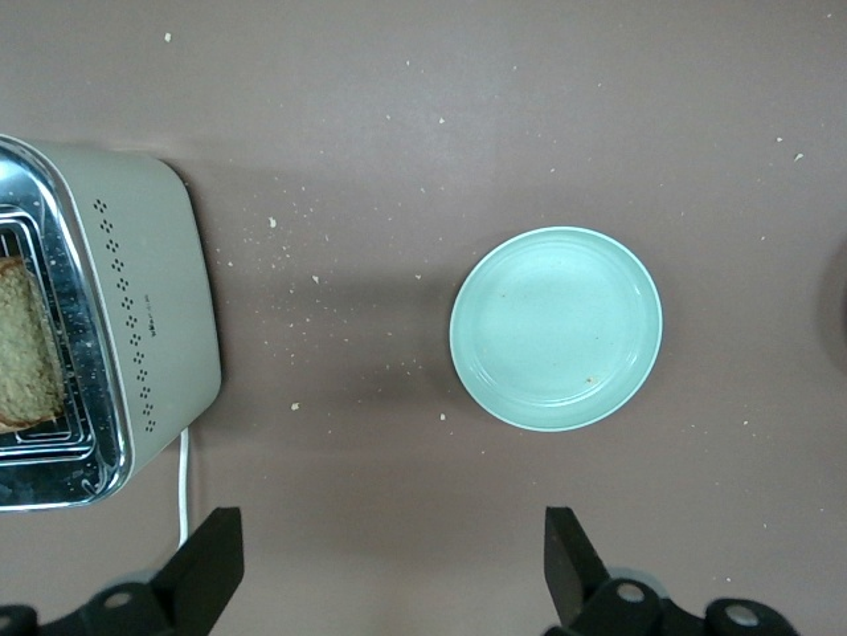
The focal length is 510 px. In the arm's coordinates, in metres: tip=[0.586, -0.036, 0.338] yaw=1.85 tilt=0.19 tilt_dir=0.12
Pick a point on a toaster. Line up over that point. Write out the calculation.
Toaster: pixel (98, 224)
Where the gripper would land: (426, 292)
Error right in the image ~ -0.208 m
Error up in the image ~ 0.081 m
Image right, in the arm's axes = (cos(yaw), sin(yaw)) = (cos(1.85), sin(1.85)) = (-0.276, 0.961)
Image up, in the arm's axes = (-sin(yaw), cos(yaw)) = (-0.961, -0.276)
Move = error right * image right + error up * image up = -0.208 * (-0.276, 0.961) + 0.081 * (-0.961, -0.276) = (-0.020, -0.222) m
New position = tip + move = (0.586, -0.036) + (-0.020, -0.222) = (0.566, -0.258) m
Length of the move = sqrt((-0.020)**2 + (-0.222)**2) = 0.223 m
Lined up before the move (within 0.02 m)? 0.223 >= 0.02, so no
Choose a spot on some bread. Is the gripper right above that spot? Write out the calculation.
Bread: pixel (31, 371)
Where the gripper would land: (426, 292)
Error right in the image ~ -0.247 m
Error up in the image ~ -0.007 m
Image right, in the arm's axes = (cos(yaw), sin(yaw)) = (cos(1.85), sin(1.85)) = (-0.276, 0.961)
Image up, in the arm's axes = (-sin(yaw), cos(yaw)) = (-0.961, -0.276)
Move = error right * image right + error up * image up = -0.247 * (-0.276, 0.961) + (-0.007) * (-0.961, -0.276) = (0.075, -0.235) m
New position = tip + move = (0.586, -0.036) + (0.075, -0.235) = (0.661, -0.271) m
Length of the move = sqrt(0.075**2 + (-0.235)**2) = 0.247 m
Lined up (within 0.02 m)? 0.247 >= 0.02, so no
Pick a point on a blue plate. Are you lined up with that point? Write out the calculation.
Blue plate: pixel (557, 318)
Where the gripper would land: (426, 292)
Error right in the image ~ 0.125 m
Error up in the image ~ -0.028 m
Image right, in the arm's axes = (cos(yaw), sin(yaw)) = (cos(1.85), sin(1.85)) = (-0.276, 0.961)
Image up, in the arm's axes = (-sin(yaw), cos(yaw)) = (-0.961, -0.276)
Move = error right * image right + error up * image up = 0.125 * (-0.276, 0.961) + (-0.028) * (-0.961, -0.276) = (-0.008, 0.128) m
New position = tip + move = (0.586, -0.036) + (-0.008, 0.128) = (0.578, 0.092) m
Length of the move = sqrt((-0.008)**2 + 0.128**2) = 0.128 m
Lined up (within 0.02 m)? 0.128 >= 0.02, so no
